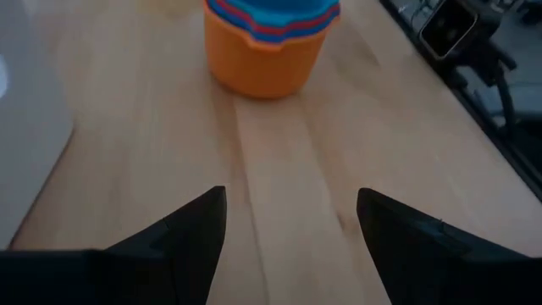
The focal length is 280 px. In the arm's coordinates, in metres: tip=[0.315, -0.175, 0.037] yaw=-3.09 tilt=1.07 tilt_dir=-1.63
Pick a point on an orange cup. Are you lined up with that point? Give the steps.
Orange cup: at (264, 69)
Going straight down, the gripper lands at: (280, 240)
Offset right in the picture ≈ -0.015 m
Offset up in the picture ≈ 0.092 m
Picture right, in the arm's axes = (cos(yaw), sin(yaw)) = (cos(-3.09), sin(-3.09)) = (-0.999, -0.052)
Picture up, in the arm's axes = (-sin(yaw), cos(yaw)) = (0.052, -0.999)
Move = offset right * picture right + offset up * picture up = -0.015 * (-0.999, -0.052) + 0.092 * (0.052, -0.999) = (0.020, -0.091) m
New position = tip + move = (0.315, -0.175) + (0.020, -0.091) = (0.335, -0.266) m
Length of the move = sqrt(0.020^2 + (-0.091)^2) = 0.093 m
Lined up (within 0.02 m)? 0.093 >= 0.02, so no
